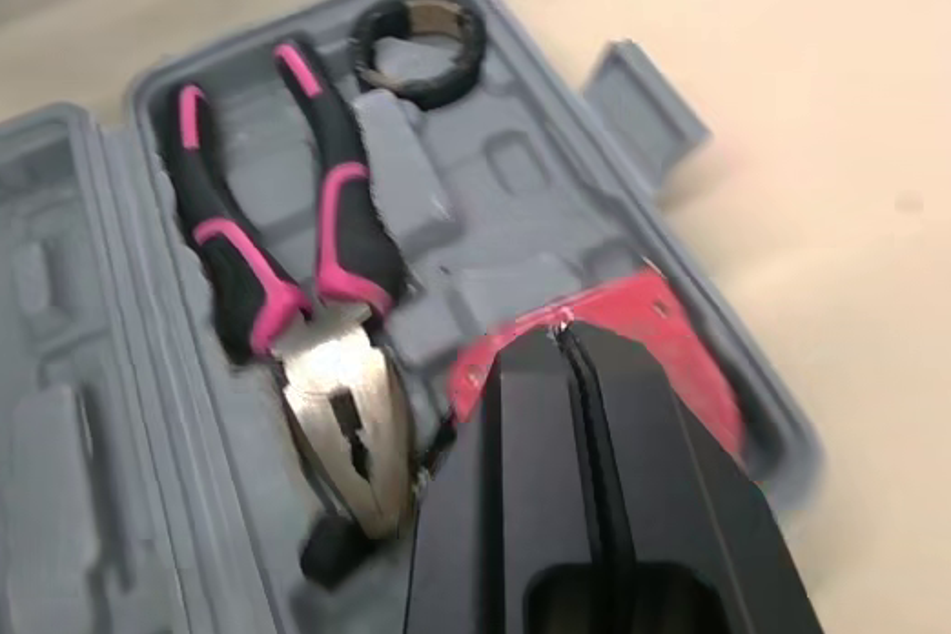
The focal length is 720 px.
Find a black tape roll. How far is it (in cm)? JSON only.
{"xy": [416, 17], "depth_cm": 23.9}
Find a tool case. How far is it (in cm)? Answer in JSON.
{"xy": [132, 527], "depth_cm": 16.1}
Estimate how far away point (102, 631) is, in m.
0.150
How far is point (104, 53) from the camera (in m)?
0.269
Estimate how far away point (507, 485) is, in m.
0.064
